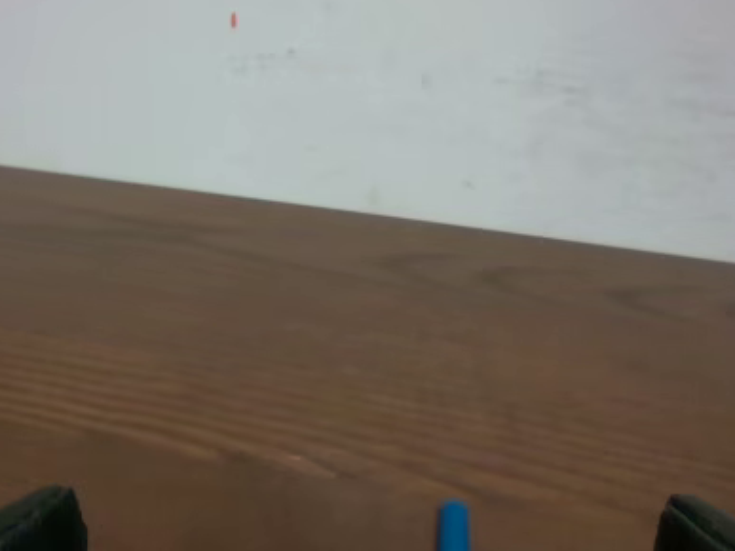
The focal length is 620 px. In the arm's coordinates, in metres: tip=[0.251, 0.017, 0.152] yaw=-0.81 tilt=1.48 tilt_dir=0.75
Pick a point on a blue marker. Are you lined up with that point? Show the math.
Blue marker: at (456, 529)
Going straight down, the gripper lands: below the picture
Offset right in the picture ≈ 0.058 m
Offset up in the picture ≈ 0.124 m
Picture right, in the arm's axes = (cos(yaw), sin(yaw)) = (cos(-0.81), sin(-0.81)) = (0.689, -0.724)
Picture up, in the arm's axes = (-sin(yaw), cos(yaw)) = (0.724, 0.689)
Move = offset right × picture right + offset up × picture up = 0.058 × (0.689, -0.724) + 0.124 × (0.724, 0.689) = (0.130, 0.043) m
Goal = tip + move = (0.251, 0.017) + (0.130, 0.043) = (0.381, 0.060) m
Distance to move = √(0.130² + 0.043²) = 0.137 m
Lined up (within 0.02 m)? 0.137 ≥ 0.02, so no
